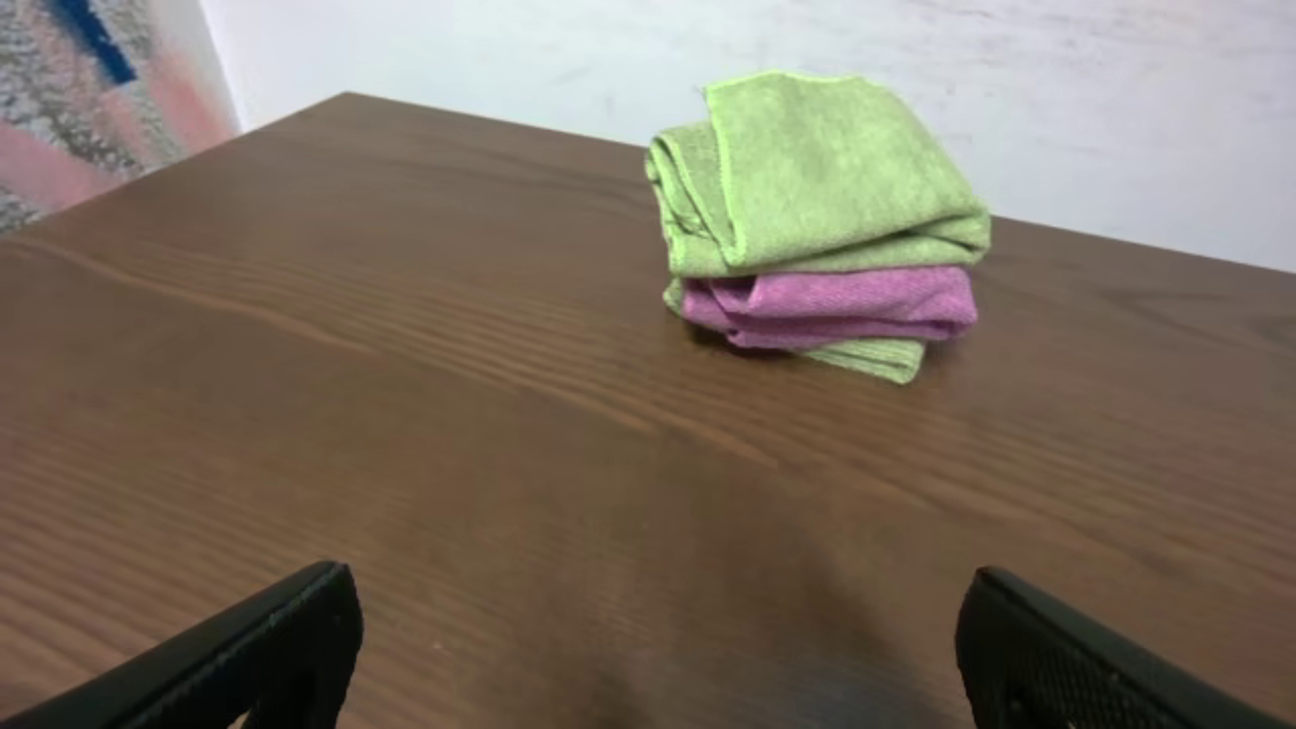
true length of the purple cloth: 15 cm
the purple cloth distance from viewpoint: 32 cm
